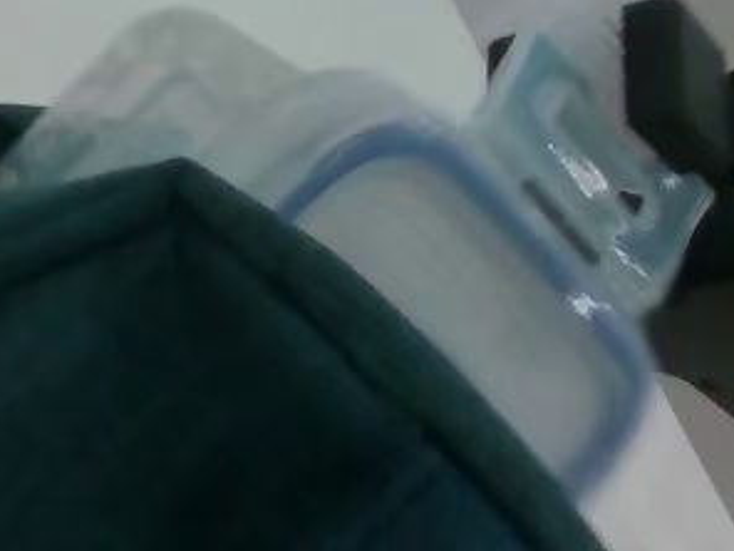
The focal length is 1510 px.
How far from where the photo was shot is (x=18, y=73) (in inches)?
18.35

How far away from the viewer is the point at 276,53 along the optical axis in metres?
0.629

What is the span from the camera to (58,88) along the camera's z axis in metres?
0.481

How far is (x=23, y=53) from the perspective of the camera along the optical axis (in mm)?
473

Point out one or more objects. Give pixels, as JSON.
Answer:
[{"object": "lunch box", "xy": [467, 239]}, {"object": "bag", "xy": [43, 522]}]

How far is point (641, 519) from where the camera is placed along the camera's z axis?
72.1cm

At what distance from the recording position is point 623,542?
0.694 metres

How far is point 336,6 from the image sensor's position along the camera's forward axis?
70.3cm
